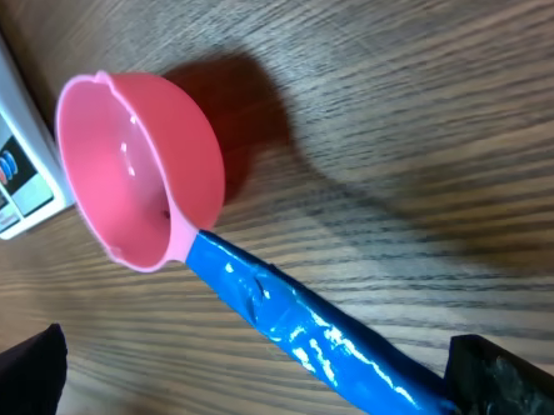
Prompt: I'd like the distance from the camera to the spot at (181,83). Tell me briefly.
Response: Maybe 15.3 centimeters.

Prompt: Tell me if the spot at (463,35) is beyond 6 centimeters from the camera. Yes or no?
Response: Yes.

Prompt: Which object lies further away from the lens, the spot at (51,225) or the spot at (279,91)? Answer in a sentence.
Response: The spot at (51,225) is deeper.

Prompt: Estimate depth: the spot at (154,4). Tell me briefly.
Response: Close to 14.6 centimeters.

